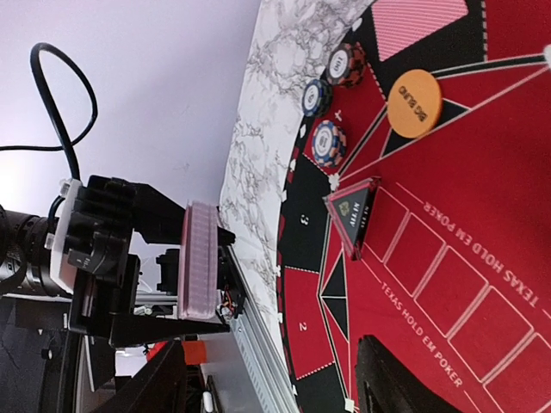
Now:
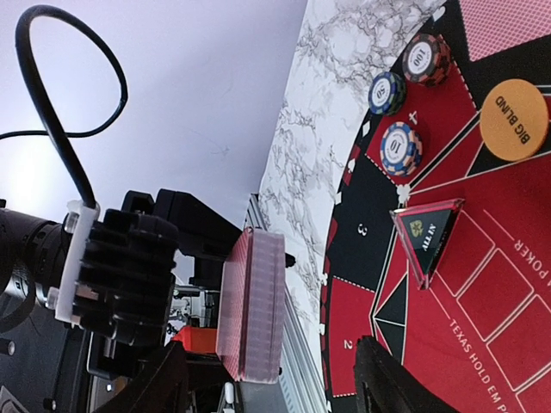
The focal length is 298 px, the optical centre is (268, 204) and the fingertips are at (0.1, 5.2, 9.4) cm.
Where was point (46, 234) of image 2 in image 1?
[34, 223]
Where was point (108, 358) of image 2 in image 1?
[86, 316]
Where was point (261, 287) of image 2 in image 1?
[198, 240]
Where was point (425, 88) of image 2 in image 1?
[346, 89]
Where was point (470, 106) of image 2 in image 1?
[380, 98]
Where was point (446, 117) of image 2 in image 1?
[363, 111]
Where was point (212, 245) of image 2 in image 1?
[166, 225]
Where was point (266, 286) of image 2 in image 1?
[202, 239]
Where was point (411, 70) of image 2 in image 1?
[332, 75]
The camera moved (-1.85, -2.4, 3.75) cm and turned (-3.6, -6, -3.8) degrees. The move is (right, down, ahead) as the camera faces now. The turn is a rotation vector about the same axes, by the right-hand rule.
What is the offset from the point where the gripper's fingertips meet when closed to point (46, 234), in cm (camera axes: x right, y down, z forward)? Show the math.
Match in image 1: (34, 223)
Lens distortion: too large to triangulate
Estimated depth ≈ 13.9 cm
Right of the camera ≈ -12.9 cm
Down from the camera ≈ 1.8 cm
From the fingertips = (right, down, depth) - fingertips = (-12.9, 1.8, 13.9) - (0.1, 5.2, 9.4) = (-13.0, -3.4, 4.5) cm
Is that point where the fingertips would close? no
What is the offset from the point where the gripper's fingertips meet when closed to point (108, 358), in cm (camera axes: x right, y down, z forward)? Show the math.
Match in image 1: (86, 316)
Lens distortion: too large to triangulate
Estimated depth ≈ 11.9 cm
Right of the camera ≈ -7.9 cm
Down from the camera ≈ 7.6 cm
From the fingertips = (right, down, depth) - fingertips = (-7.9, 7.6, 11.9) - (0.1, 5.2, 9.4) = (-8.0, 2.4, 2.5) cm
Is that point where the fingertips would close? no
